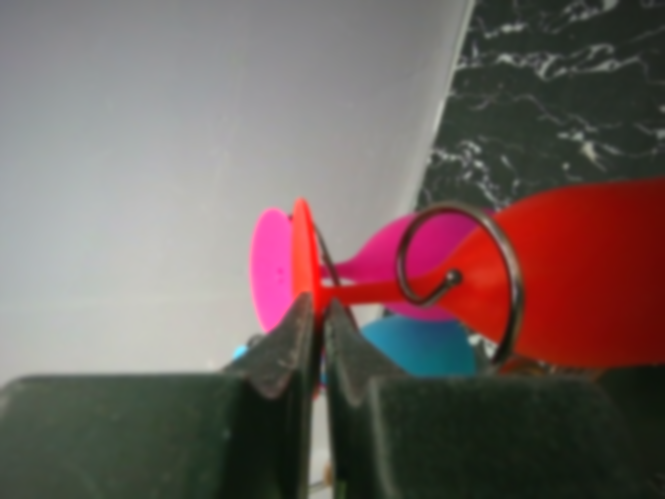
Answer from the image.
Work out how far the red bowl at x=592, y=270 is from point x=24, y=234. It comes to 51.1 centimeters.
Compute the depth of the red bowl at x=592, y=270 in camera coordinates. I'd say 14.3 centimeters.
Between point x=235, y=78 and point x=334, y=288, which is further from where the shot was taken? Point x=235, y=78 is the farther one.
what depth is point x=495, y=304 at Close to 15.1 centimeters.
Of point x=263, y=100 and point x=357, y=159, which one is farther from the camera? The farther one is point x=357, y=159.
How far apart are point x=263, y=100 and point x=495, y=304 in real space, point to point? Best guess: 41.2 centimeters.
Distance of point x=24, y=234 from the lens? Its depth is about 43.4 centimeters.
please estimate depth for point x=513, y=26 Around 46.6 centimeters.
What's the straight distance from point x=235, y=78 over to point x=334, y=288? ~38.8 centimeters
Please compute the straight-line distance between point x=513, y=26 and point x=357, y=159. About 24.1 centimeters, straight-line.
